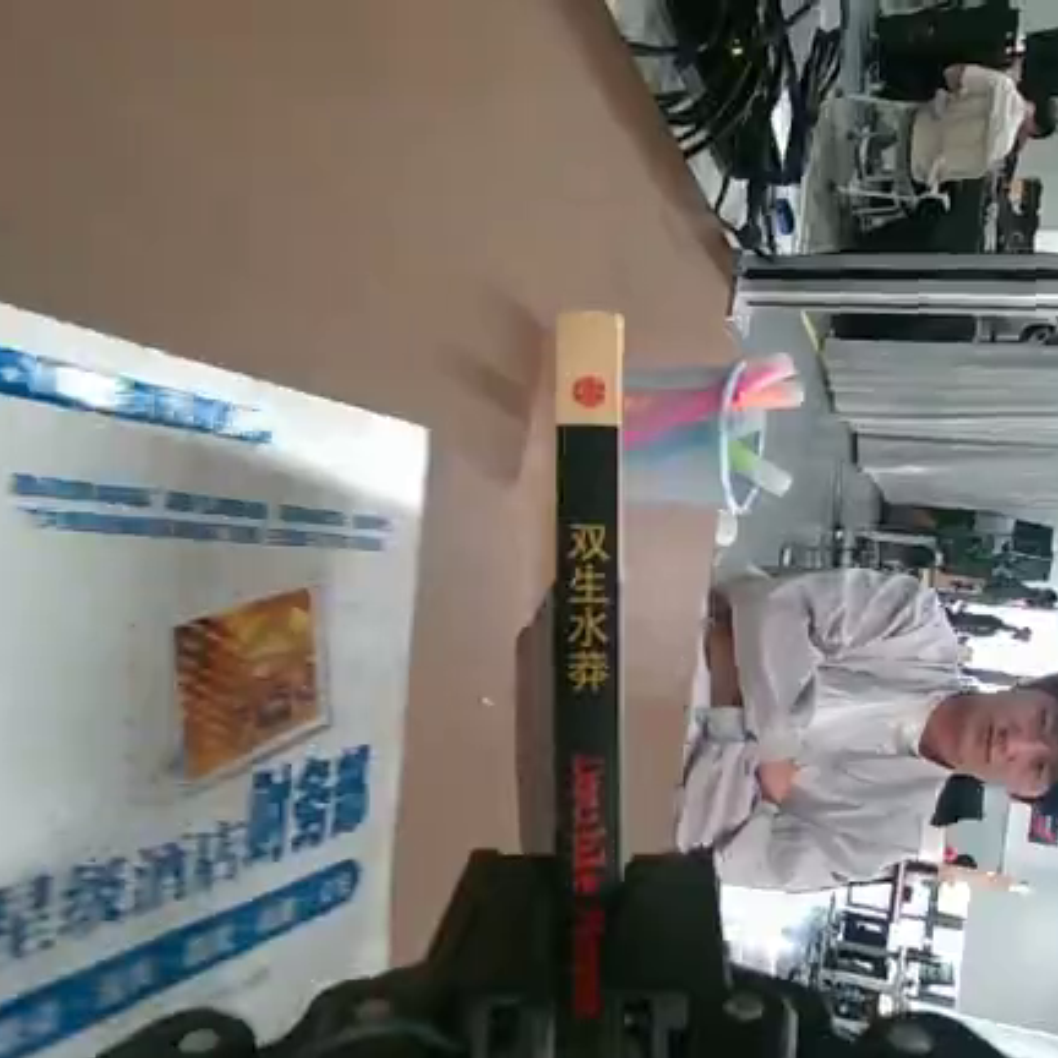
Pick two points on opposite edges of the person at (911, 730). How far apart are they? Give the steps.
Actual size: about 40.5 cm
Opposite edges: (911, 576), (911, 855)
Apparent size = 855 - 576 = 279 px
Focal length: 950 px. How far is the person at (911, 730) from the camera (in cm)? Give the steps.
Distance from the camera = focal length * actual size / apparent size = 950 * 40.5 / 279 = 137.9 cm
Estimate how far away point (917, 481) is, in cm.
636.9
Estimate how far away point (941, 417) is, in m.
5.520
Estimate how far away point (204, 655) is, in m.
0.249
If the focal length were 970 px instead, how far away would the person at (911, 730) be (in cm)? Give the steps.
Distance from the camera = focal length * actual size / apparent size = 970 * 40.5 / 279 = 140.8 cm
